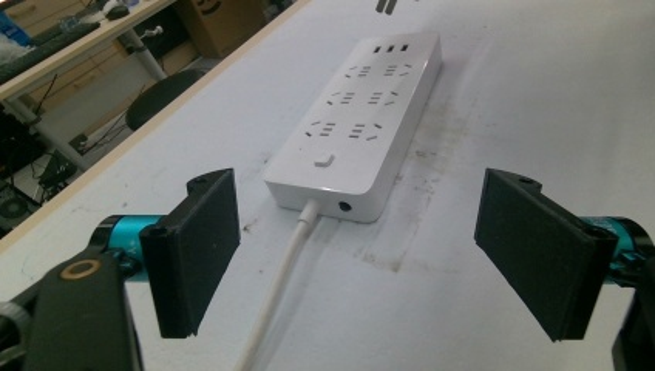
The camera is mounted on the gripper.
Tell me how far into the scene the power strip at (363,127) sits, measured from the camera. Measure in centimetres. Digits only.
25.2

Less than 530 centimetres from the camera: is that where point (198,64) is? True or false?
True.

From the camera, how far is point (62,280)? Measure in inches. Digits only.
2.4

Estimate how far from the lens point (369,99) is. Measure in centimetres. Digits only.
27.6

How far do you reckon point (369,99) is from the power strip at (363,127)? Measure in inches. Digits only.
1.5

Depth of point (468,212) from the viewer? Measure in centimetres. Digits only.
20.7

